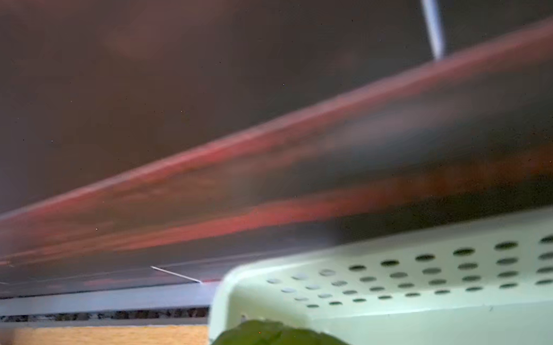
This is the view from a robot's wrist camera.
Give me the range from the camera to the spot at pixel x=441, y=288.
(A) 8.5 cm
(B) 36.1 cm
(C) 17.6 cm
(C)

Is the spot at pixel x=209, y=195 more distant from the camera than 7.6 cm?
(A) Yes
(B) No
(A)

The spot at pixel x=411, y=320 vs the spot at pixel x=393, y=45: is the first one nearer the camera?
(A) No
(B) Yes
(A)

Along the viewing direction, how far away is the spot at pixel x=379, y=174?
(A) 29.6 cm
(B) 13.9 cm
(B)

